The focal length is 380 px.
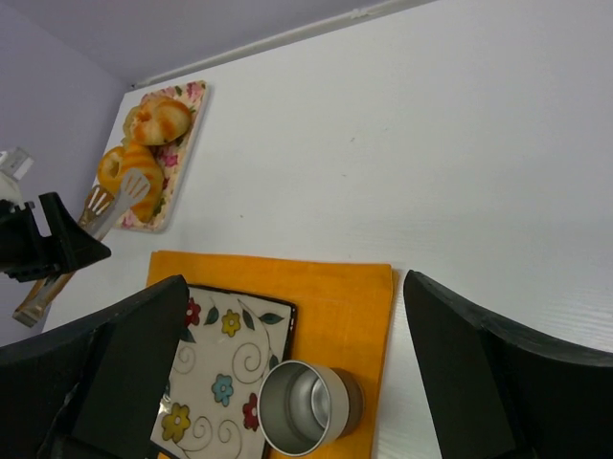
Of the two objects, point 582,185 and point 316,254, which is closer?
point 582,185

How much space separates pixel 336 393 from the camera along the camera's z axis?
32.6cm

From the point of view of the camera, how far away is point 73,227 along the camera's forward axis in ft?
1.561

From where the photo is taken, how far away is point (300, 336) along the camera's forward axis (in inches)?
16.91

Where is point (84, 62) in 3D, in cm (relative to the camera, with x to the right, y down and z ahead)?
(-49.9, -37.9, 83.5)

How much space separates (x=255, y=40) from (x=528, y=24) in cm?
45.0

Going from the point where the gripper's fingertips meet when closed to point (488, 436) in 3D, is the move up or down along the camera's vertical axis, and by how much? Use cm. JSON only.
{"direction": "down", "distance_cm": 2.4}

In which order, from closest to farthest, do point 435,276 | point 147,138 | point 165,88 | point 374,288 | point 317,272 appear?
1. point 435,276
2. point 374,288
3. point 317,272
4. point 147,138
5. point 165,88

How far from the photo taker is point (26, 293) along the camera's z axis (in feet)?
2.505

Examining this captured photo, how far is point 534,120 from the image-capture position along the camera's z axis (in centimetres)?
37.1

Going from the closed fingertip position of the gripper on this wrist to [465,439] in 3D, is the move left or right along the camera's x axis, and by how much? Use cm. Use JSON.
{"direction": "right", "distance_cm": 4.4}

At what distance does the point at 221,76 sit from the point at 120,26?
23.0cm

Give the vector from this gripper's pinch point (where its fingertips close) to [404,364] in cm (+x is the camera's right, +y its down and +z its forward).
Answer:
(9.9, 11.0, 21.7)

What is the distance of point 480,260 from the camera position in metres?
0.358

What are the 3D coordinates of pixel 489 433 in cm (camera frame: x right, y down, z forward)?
(3.8, 4.3, 7.9)

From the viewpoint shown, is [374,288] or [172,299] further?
[374,288]

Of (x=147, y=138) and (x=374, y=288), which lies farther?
(x=147, y=138)

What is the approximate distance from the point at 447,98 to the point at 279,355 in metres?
0.350

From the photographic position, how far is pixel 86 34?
2.508 ft

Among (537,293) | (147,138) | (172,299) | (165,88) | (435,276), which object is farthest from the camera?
(165,88)

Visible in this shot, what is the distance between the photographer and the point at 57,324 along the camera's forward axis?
29.01 inches

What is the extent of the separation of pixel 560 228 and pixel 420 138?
0.175 meters

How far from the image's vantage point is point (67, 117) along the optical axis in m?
0.814

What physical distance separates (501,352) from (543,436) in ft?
0.051

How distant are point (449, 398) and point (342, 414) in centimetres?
25.1

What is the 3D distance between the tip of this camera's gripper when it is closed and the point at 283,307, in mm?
302

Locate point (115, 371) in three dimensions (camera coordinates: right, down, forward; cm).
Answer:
(-4.8, 3.5, 9.4)
